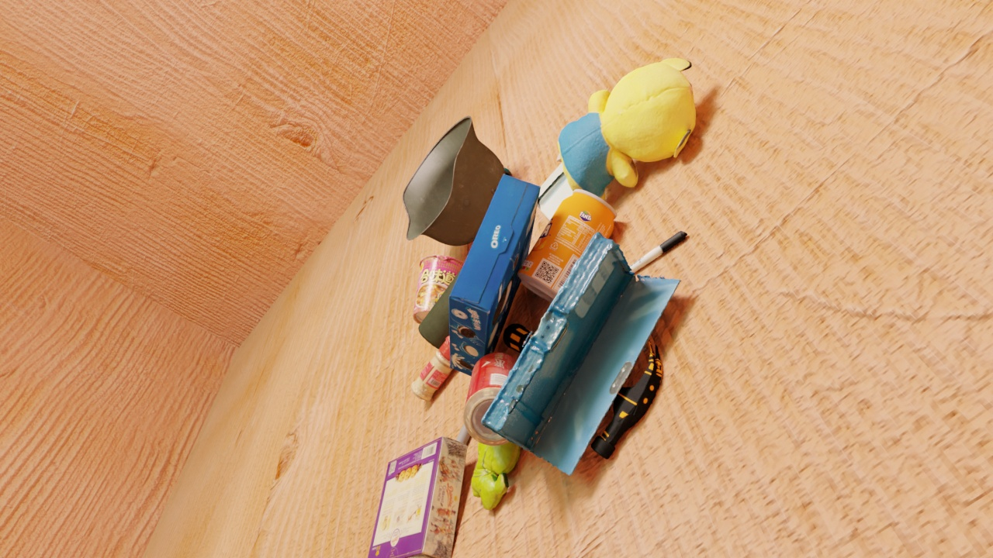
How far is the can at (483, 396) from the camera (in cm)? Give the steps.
Opposite edges: (494, 352), (484, 444)
Real size ≈ 11.0 cm
Size in pixels = √((494 - 484)² + (444 - 352)²) = 93 px
Focal length ≈ 710 px
Distance from the camera = focal length · real size / size in pixels = 710 · 11.0 / 93 = 84.0 cm
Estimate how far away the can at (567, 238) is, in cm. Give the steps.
Opposite edges: (604, 200), (524, 286)
Real size ≈ 15.5 cm
Size in pixels = √((604 - 524)² + (286 - 200)²) = 117 px
Distance from the camera = focal length · real size / size in pixels = 710 · 15.5 / 117 = 94.1 cm
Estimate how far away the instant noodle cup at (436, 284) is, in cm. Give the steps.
Opposite edges: (459, 260), (414, 319)
Real size ≈ 13.4 cm
Size in pixels = √((459 - 414)² + (319 - 260)²) = 74 px
Distance from the camera = focal length · real size / size in pixels = 710 · 13.4 / 74 = 128.6 cm
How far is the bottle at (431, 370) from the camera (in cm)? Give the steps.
Opposite edges: (449, 342), (412, 391)
Real size ≈ 9.8 cm
Size in pixels = √((449 - 412)² + (391 - 342)²) = 61 px
Distance from the camera = focal length · real size / size in pixels = 710 · 9.8 / 61 = 114.1 cm
